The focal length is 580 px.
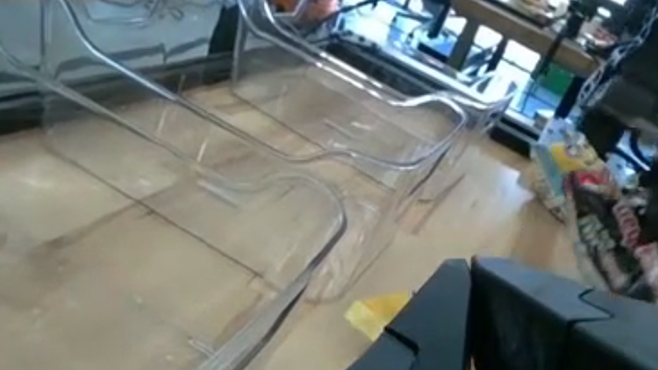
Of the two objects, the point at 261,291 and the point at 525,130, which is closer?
the point at 261,291

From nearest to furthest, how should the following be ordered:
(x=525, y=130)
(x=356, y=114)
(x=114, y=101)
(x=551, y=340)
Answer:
(x=551, y=340)
(x=114, y=101)
(x=356, y=114)
(x=525, y=130)

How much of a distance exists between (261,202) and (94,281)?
14.2 cm

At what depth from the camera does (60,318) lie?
0.29 meters

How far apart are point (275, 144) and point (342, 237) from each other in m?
0.13

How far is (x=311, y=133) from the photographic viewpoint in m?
0.56

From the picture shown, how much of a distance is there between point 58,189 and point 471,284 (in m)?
0.34

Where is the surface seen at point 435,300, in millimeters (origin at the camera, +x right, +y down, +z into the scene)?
(15, 17, 82)

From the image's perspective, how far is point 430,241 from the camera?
18.17 inches

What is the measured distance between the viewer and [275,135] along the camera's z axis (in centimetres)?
53.3

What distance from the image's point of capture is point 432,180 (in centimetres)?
56.4

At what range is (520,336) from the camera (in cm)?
7.3

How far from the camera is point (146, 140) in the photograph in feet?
1.48

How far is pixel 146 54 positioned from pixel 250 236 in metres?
0.19

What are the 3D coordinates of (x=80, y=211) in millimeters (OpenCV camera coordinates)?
(-143, 15, 361)

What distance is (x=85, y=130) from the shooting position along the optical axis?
1.433 feet

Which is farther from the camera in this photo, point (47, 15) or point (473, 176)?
point (473, 176)

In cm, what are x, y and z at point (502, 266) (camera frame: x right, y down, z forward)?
(2.9, 1.4, 9.6)

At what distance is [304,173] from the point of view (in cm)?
48.8

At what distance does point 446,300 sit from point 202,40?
501mm

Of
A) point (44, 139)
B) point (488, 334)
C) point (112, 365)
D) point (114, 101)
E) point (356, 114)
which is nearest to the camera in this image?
point (488, 334)

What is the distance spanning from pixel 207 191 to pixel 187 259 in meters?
0.08

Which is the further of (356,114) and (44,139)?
(356,114)
